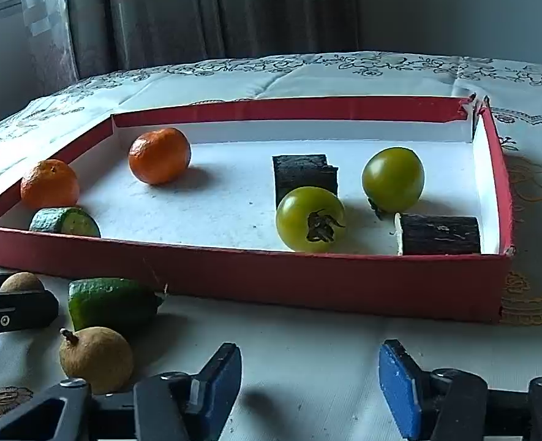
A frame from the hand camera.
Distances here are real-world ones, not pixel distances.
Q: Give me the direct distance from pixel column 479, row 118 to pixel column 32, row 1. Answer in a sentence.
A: Pixel column 32, row 1 lies at a distance from pixel column 479, row 118 of about 954 mm.
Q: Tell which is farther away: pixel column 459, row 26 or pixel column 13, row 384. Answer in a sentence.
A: Of the two, pixel column 459, row 26 and pixel column 13, row 384, the farther is pixel column 459, row 26.
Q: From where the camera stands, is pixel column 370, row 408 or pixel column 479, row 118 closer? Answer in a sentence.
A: Looking at pixel column 370, row 408 and pixel column 479, row 118, the camera sits closer to pixel column 370, row 408.
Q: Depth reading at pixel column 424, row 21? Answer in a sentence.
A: Pixel column 424, row 21 sits 1140 mm from the camera.
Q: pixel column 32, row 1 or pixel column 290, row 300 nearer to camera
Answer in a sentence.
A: The nearer to the camera, of pixel column 32, row 1 and pixel column 290, row 300, is pixel column 290, row 300.
